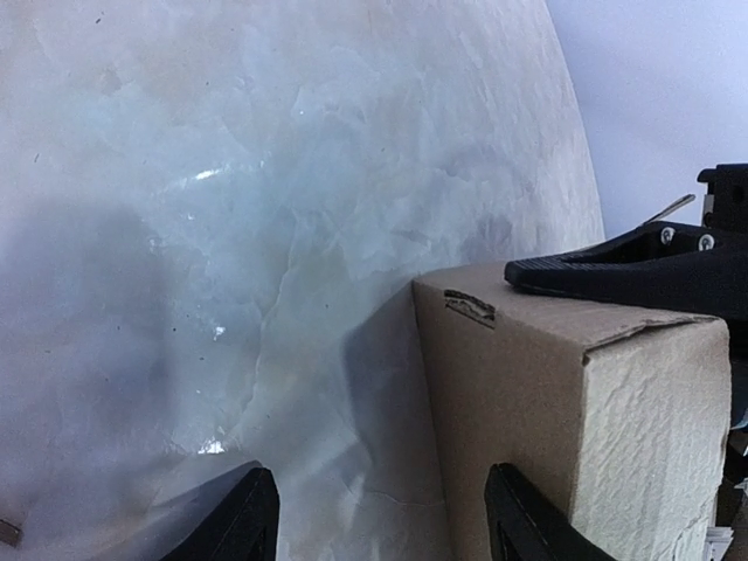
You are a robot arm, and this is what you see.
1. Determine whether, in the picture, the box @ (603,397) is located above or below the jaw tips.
above
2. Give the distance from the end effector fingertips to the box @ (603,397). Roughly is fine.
2 inches
